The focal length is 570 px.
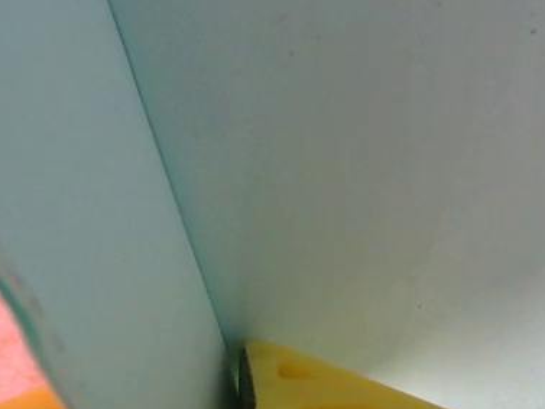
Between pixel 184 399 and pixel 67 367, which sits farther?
pixel 184 399

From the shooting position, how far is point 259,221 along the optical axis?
0.265ft

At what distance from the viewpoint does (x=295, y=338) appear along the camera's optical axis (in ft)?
0.31

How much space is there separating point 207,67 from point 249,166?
0.049 ft

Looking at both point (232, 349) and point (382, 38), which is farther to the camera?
point (232, 349)

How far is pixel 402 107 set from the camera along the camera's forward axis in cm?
7.5

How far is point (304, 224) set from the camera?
8.3cm

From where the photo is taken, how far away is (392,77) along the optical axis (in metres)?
0.07

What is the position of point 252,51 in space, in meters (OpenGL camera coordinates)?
(-0.002, 0.018, -0.067)

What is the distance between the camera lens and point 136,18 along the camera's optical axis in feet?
0.21

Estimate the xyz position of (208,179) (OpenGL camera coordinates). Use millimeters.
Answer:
(-9, 3, -76)

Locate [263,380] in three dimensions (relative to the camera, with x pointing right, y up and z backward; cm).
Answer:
(-0.1, -2.4, -7.8)

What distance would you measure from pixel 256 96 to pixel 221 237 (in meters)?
0.02

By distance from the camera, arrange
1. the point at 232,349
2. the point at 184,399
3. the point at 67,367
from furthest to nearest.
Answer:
the point at 232,349
the point at 184,399
the point at 67,367

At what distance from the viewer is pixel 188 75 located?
0.222ft

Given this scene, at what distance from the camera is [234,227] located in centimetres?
8.0

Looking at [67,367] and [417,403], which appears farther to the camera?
[417,403]

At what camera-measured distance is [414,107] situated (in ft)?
0.25

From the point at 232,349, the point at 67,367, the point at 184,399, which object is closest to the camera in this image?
the point at 67,367

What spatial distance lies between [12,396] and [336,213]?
69.7 centimetres

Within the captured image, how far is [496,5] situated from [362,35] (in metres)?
0.02

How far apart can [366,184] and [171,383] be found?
0.124ft
